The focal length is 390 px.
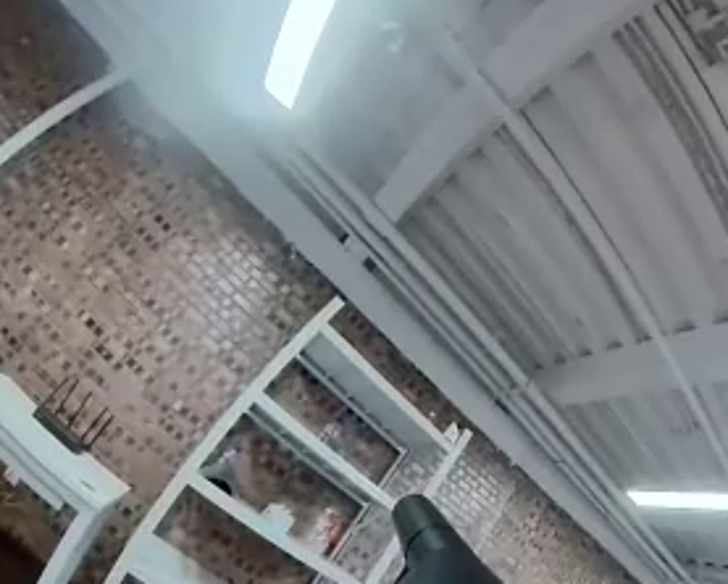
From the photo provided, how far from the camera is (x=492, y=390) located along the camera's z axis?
2.636 m

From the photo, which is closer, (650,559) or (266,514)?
(266,514)

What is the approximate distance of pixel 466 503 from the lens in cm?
244.7

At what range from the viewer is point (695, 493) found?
1.494 meters

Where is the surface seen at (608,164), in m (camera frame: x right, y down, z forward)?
(1.041, -0.657, 1.649)

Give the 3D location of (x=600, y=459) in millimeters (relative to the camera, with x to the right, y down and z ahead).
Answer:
(2007, 1382, 2805)

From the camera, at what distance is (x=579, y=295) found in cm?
215.6

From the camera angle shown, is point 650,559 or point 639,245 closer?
point 639,245

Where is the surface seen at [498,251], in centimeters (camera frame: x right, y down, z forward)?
(80.2, -28.1, 245.7)

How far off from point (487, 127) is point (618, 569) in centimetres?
385.2

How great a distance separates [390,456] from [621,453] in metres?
1.982

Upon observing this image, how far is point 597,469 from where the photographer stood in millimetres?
2340

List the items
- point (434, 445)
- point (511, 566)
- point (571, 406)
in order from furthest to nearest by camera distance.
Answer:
point (571, 406) > point (511, 566) > point (434, 445)

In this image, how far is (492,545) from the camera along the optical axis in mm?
2368

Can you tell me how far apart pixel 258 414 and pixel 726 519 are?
3676 mm

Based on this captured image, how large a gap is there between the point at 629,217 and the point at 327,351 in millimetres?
1619

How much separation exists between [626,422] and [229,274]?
287.0cm

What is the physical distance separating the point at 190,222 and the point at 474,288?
72.53 inches

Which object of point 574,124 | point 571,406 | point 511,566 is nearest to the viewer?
point 574,124

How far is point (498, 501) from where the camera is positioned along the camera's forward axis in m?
2.521

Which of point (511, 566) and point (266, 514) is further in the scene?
point (511, 566)

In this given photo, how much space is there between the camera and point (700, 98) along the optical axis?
3.952ft

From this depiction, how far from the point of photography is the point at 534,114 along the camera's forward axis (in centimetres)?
181.6
